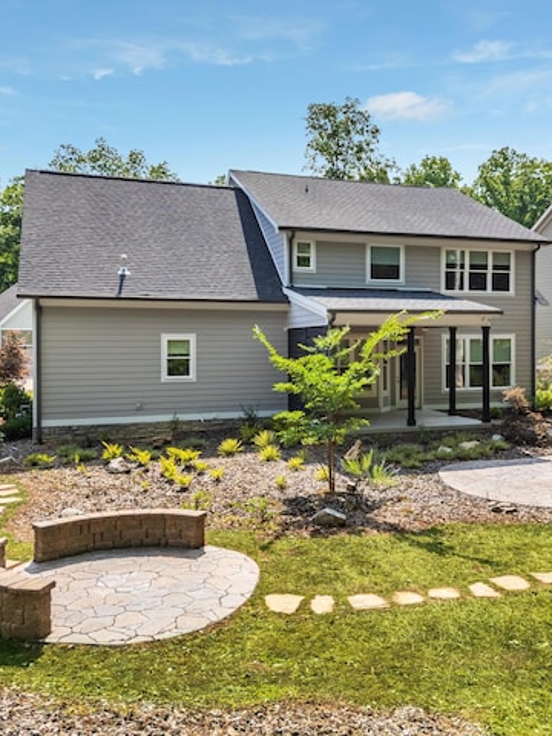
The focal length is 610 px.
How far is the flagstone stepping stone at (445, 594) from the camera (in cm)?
579.7
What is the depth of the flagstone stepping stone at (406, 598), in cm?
569.9
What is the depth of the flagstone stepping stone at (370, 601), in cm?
562.1
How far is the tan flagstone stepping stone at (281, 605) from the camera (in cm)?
558.2
